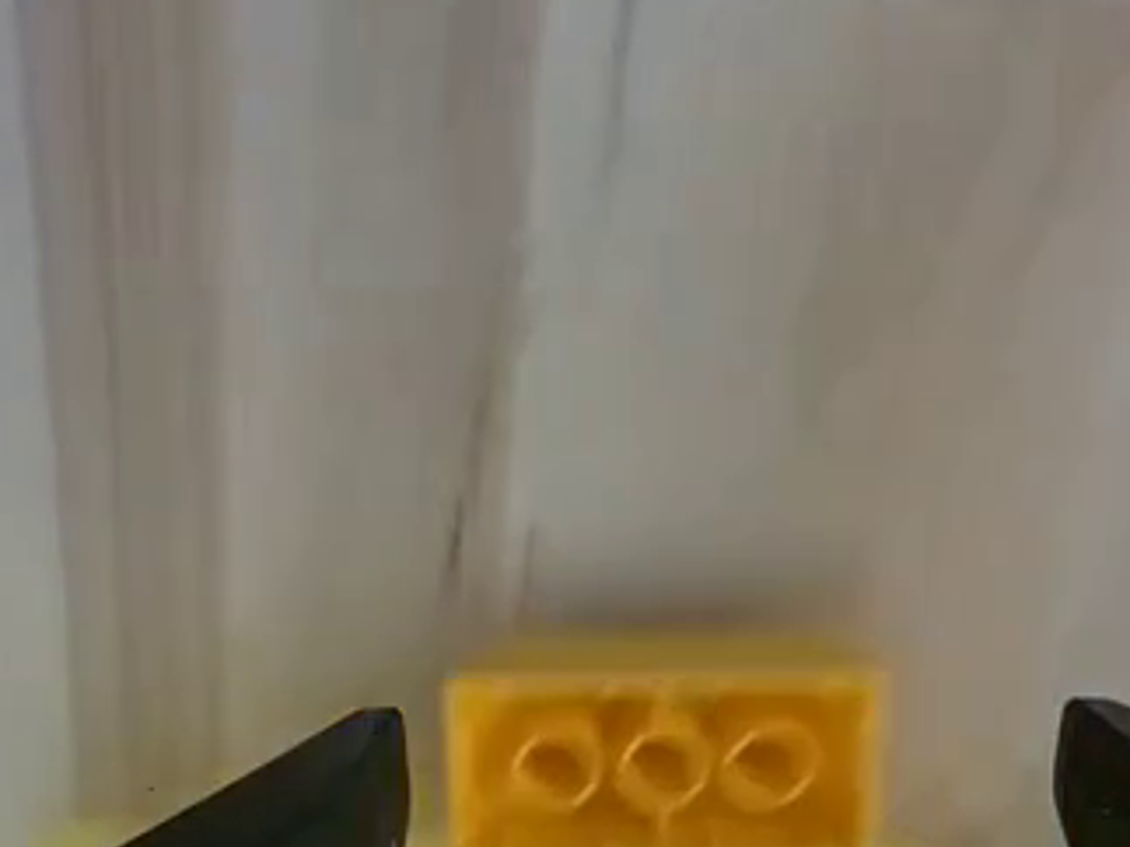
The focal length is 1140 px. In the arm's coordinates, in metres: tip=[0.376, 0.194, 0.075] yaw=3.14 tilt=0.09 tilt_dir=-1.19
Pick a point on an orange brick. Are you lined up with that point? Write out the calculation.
Orange brick: pixel (666, 764)
Going straight down, the gripper lands at: (736, 565)
Offset right in the image: about -0.011 m
Offset up in the image: about -0.025 m
Image right, in the arm's axes = (cos(yaw), sin(yaw)) = (cos(3.14), sin(3.14)) = (-1.000, 0.002)
Image up, in the arm's axes = (-sin(yaw), cos(yaw)) = (-0.002, -1.000)
Move = offset right * image right + offset up * image up = -0.011 * (-1.000, 0.002) + (-0.025) * (-0.002, -1.000) = (0.011, 0.025) m
New position = tip + move = (0.376, 0.194) + (0.011, 0.025) = (0.387, 0.219) m
Distance to move = sqrt(0.011^2 + 0.025^2) = 0.027 m
Lined up (within 0.02 m)? 0.027 >= 0.02, so no
